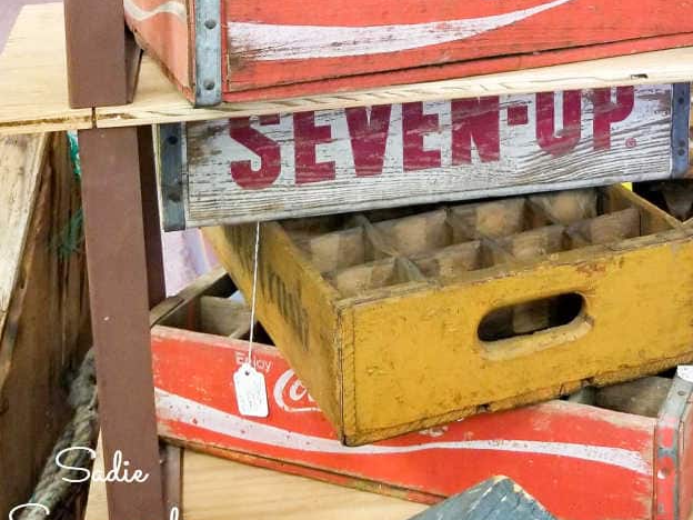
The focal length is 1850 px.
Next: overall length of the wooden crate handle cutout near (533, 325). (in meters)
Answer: 0.10 meters
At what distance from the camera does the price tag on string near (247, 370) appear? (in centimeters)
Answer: 157 centimeters
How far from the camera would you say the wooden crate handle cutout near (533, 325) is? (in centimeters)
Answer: 158 centimeters
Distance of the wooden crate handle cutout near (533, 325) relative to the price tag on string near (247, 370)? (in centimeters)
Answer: 25 centimeters
